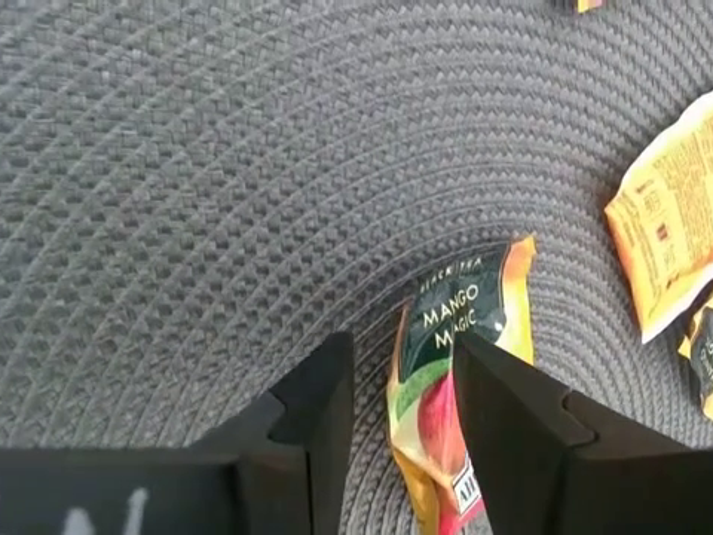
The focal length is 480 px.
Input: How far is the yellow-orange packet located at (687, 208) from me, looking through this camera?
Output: 167 mm
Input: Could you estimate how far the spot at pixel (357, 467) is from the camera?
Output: 129 mm
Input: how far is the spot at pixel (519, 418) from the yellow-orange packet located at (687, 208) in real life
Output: 141 mm
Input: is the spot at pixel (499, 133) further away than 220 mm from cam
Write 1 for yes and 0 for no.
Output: 0
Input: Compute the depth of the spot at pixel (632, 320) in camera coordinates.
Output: 169 mm
